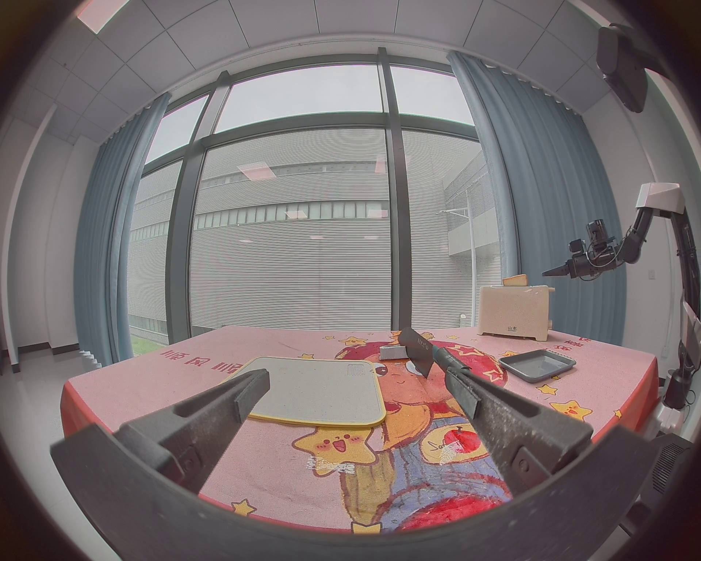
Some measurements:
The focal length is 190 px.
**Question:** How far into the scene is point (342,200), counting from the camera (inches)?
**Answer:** about 43.4 in

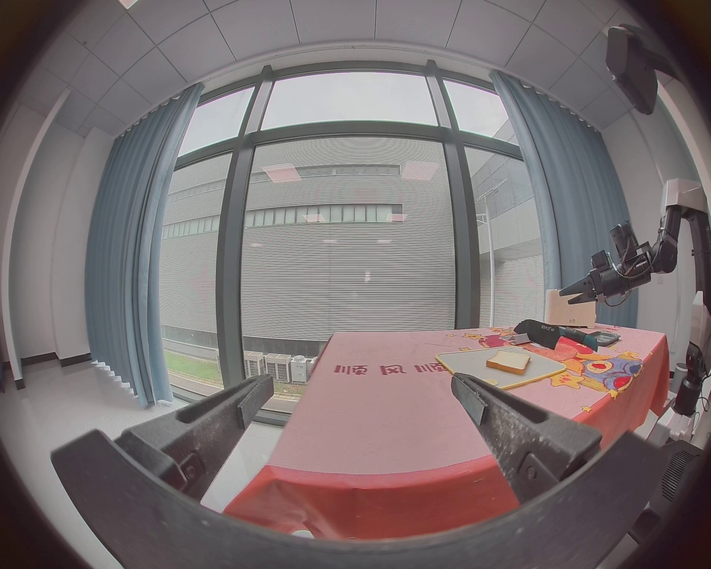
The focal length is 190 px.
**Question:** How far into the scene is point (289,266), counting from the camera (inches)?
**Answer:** about 46.1 in

